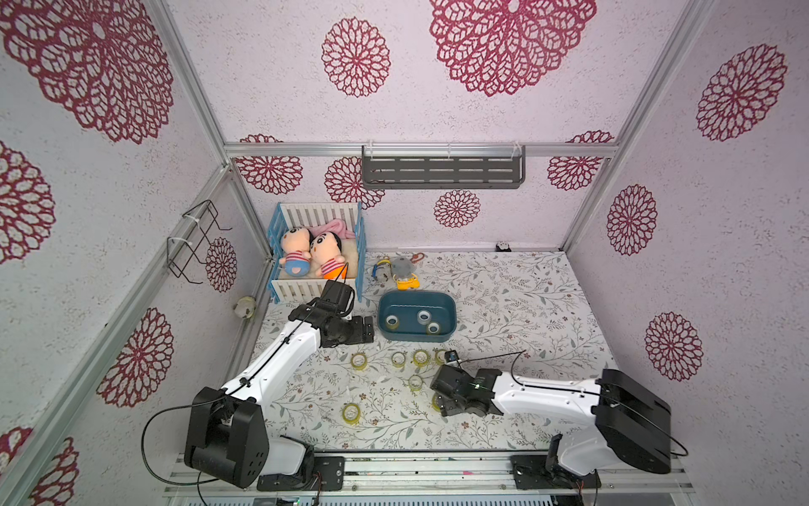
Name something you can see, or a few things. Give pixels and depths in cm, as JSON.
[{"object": "pink blanket", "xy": [338, 226], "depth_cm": 112.6}, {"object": "grey plush toy blue straps", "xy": [382, 270], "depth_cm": 111.2}, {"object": "large yellow tape roll", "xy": [359, 361], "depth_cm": 94.7}, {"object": "blue plush doll", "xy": [296, 242], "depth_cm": 107.4}]
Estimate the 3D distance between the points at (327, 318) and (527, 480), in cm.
61.1
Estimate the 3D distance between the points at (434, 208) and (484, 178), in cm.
24.1
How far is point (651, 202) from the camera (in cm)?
86.0
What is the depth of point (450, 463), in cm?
78.6
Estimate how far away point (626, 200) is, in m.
0.955
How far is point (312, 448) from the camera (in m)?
0.681
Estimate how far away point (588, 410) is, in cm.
45.7
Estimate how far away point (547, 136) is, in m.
0.948
